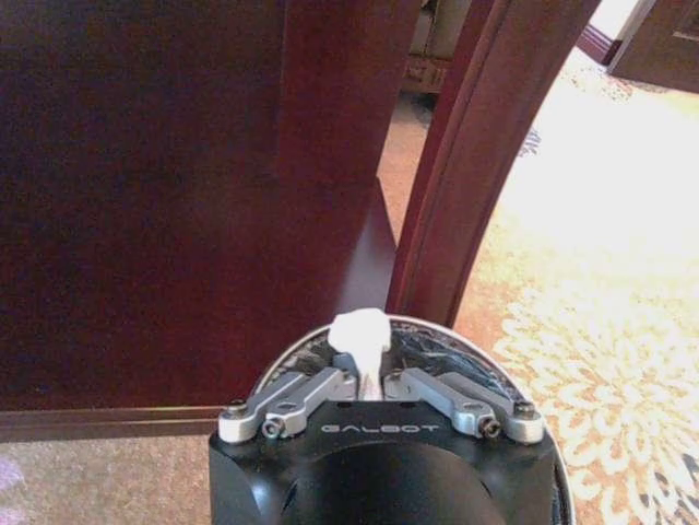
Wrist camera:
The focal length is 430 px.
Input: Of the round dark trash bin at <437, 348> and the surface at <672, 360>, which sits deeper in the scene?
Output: The surface at <672, 360>
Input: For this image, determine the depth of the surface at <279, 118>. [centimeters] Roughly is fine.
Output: 66 cm
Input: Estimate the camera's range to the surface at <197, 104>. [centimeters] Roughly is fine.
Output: 62 cm
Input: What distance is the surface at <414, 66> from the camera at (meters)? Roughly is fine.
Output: 1.02 m
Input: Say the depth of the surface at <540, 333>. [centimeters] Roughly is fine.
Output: 71 cm
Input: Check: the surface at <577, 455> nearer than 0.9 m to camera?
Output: Yes
